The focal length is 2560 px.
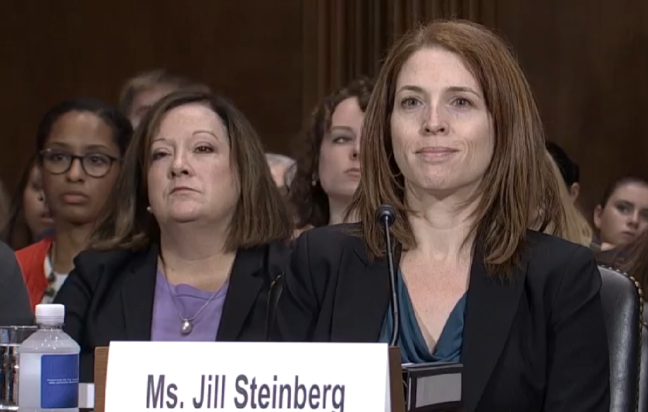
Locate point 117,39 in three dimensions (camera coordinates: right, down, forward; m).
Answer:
(-0.87, -0.70, 10.73)

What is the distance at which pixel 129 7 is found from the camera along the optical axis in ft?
35.2

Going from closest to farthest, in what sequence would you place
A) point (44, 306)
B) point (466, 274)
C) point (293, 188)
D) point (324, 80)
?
1. point (44, 306)
2. point (466, 274)
3. point (293, 188)
4. point (324, 80)

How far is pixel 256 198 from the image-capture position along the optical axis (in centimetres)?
669

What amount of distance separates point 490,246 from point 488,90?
0.31 m

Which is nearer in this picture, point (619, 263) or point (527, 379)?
point (527, 379)

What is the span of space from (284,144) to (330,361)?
24.3ft

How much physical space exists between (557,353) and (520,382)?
97 mm

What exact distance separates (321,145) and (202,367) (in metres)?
4.73

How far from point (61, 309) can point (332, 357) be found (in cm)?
110

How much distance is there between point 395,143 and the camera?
498 cm

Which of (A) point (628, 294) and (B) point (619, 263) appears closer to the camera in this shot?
(A) point (628, 294)

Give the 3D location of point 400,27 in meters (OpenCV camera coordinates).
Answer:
(0.29, -0.67, 9.62)

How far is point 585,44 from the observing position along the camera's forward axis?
33.0 feet

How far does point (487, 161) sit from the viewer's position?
4.98m

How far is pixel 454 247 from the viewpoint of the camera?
4941 mm

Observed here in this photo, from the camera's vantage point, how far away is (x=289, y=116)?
1049cm

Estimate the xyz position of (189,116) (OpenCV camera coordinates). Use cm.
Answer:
(-35, -23, 671)

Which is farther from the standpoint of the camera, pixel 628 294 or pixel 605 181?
pixel 605 181

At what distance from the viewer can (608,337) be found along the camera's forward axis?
471 centimetres

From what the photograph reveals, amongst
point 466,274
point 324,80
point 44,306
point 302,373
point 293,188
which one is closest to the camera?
point 302,373

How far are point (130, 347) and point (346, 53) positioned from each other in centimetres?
683

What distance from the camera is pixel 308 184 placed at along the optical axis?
312 inches
